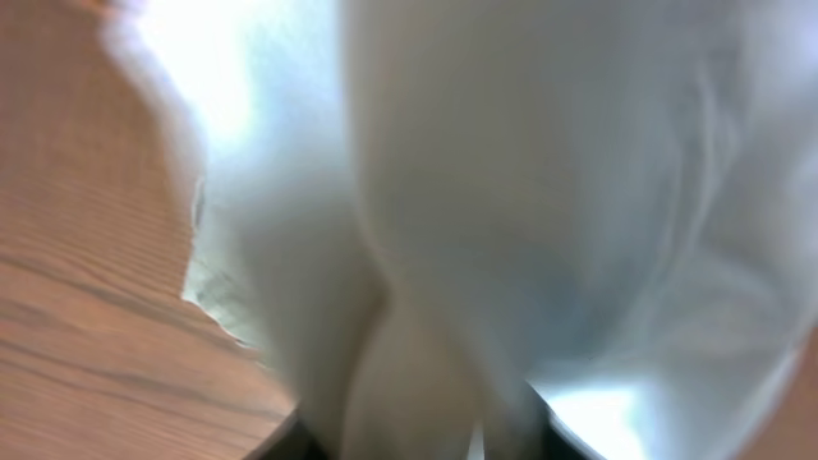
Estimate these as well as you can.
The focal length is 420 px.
Q: How far off is the white fabric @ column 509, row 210 from the hand's fingertips?
A: 0.194 m.
